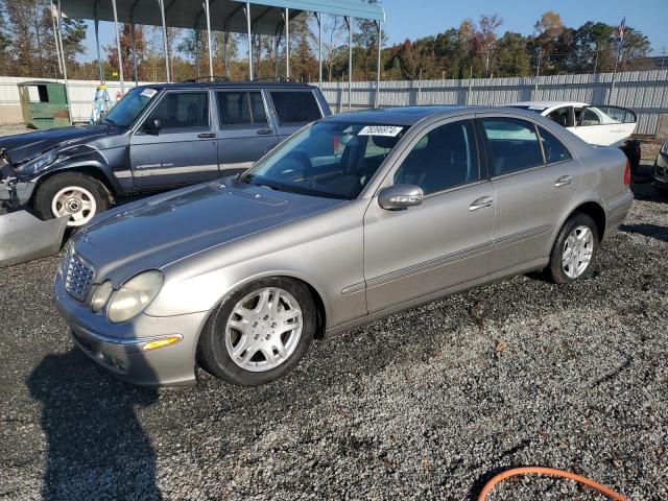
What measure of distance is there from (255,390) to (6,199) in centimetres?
472

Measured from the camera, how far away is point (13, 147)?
6.54 meters

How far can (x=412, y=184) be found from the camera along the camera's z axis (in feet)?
11.3

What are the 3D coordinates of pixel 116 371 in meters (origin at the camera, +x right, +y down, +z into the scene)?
(-1.16, 0.64, 2.72)

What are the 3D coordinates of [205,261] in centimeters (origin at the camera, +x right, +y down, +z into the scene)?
(-69, 6, 272)

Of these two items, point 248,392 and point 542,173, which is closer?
point 248,392

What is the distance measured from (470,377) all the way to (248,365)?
137 centimetres

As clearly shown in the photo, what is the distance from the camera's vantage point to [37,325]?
3.94 metres

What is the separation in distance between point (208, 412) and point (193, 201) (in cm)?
151

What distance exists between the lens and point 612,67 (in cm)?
4288

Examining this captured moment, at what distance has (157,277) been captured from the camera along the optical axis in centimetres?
269

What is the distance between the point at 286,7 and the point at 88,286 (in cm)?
1425

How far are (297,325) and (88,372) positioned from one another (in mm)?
1384

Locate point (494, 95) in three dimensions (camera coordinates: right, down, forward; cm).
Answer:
(713, -689, 2267)

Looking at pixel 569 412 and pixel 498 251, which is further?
pixel 498 251

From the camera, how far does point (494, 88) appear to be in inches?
890

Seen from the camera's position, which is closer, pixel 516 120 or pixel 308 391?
pixel 308 391

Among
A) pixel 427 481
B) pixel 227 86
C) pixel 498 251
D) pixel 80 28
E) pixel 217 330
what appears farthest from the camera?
pixel 80 28

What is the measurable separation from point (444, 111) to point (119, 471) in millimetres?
3152

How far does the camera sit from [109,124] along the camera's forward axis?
7.02 meters

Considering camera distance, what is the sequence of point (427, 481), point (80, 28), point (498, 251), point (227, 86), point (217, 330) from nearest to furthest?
1. point (427, 481)
2. point (217, 330)
3. point (498, 251)
4. point (227, 86)
5. point (80, 28)

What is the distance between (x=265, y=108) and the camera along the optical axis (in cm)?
741

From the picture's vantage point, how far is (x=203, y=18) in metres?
18.3
